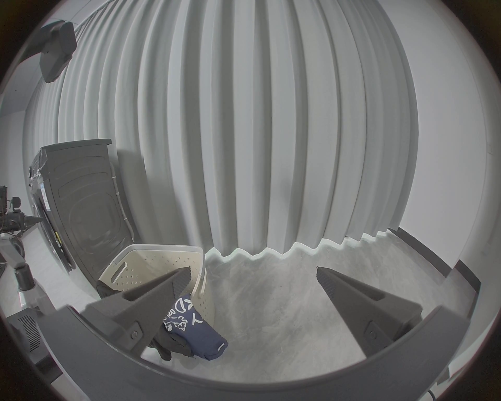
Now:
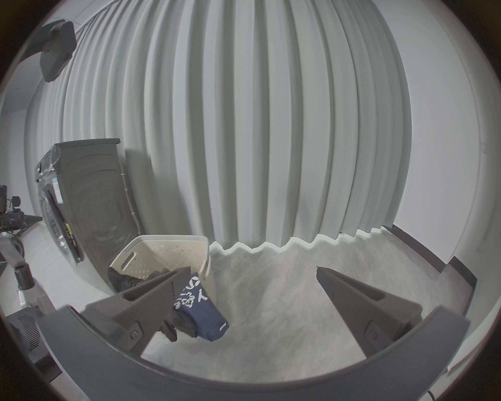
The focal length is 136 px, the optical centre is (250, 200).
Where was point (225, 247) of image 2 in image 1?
[223, 254]
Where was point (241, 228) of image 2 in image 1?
[241, 232]
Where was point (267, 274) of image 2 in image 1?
[268, 283]
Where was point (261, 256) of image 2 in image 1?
[262, 263]
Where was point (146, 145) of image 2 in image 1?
[140, 146]
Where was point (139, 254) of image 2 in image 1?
[130, 265]
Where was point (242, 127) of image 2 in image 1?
[242, 124]
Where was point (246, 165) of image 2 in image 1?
[246, 166]
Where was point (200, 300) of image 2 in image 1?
[194, 323]
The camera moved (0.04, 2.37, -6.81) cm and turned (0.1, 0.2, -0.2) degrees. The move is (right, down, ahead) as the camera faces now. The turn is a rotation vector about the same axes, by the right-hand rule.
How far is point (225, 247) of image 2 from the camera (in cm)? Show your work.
In image 1: (223, 254)
Lens distortion: small
With the camera's turn undone = (223, 254) rotated by (-0.1, -0.2, 0.2) degrees = (222, 254)
Shift in y = 254 − 247 = 7 px, too small to triangulate
Estimated depth ≈ 93.3 cm
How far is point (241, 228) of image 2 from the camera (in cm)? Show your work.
In image 1: (241, 232)
Lens distortion: small
With the camera's turn undone = (241, 232) rotated by (-0.1, -0.2, 0.2) degrees = (240, 232)
Shift in y = 232 − 228 = 4 px, too small to triangulate
Estimated depth ≈ 94.9 cm
